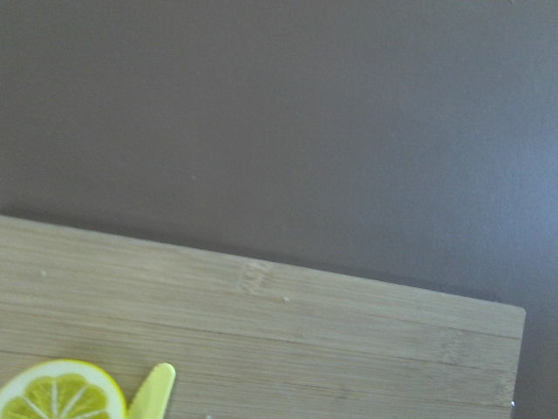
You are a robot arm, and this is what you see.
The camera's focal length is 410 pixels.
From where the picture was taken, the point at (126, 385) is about 8.0 inches away.
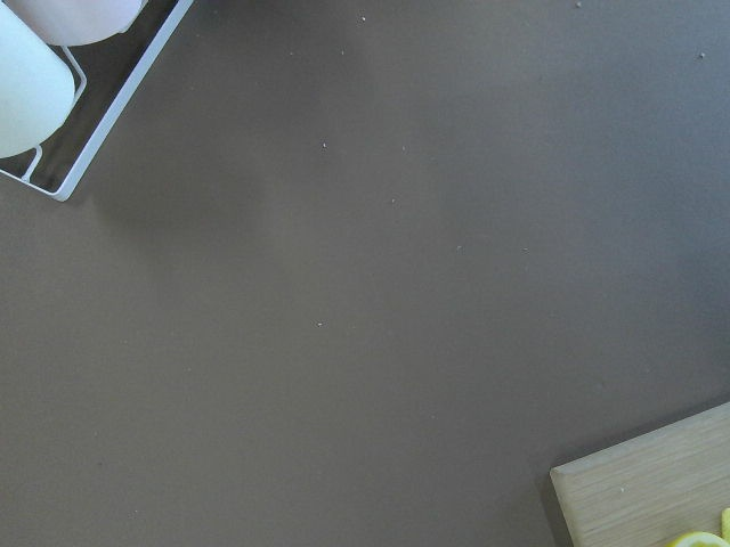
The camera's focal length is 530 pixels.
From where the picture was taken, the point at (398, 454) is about 14.1 inches away.
